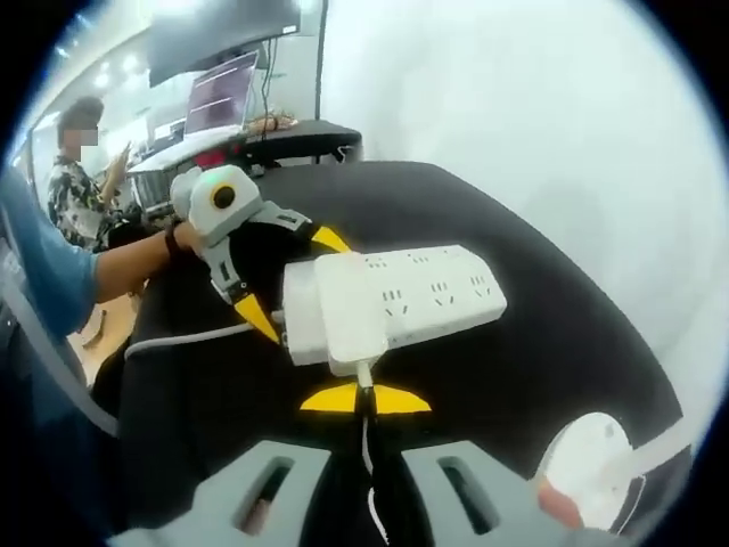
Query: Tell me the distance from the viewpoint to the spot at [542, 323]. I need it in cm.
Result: 21.7 centimetres.
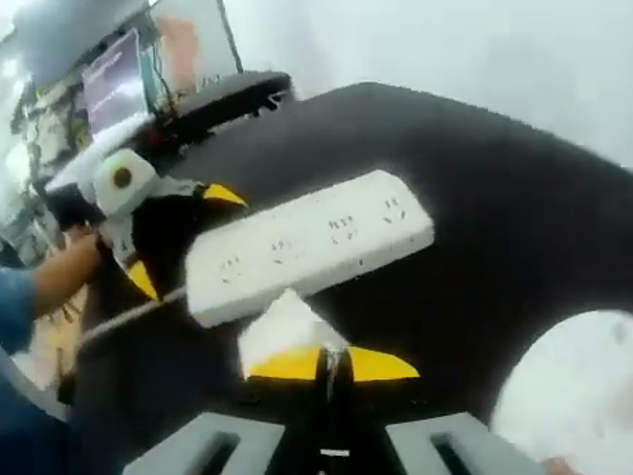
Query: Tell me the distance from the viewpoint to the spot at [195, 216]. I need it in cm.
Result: 29.2 centimetres.
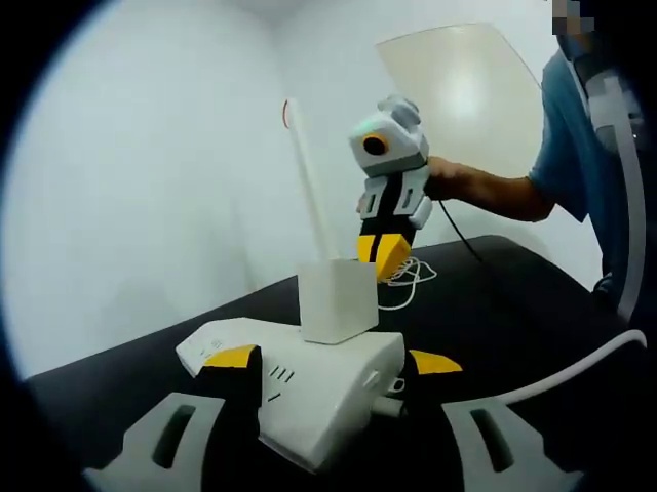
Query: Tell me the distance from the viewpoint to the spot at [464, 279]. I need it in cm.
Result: 28.2 centimetres.
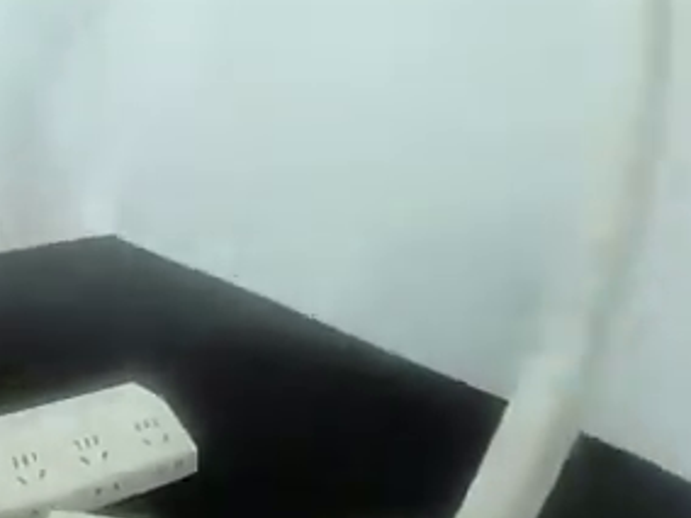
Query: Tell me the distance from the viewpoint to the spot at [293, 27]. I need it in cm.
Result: 58.8 centimetres.
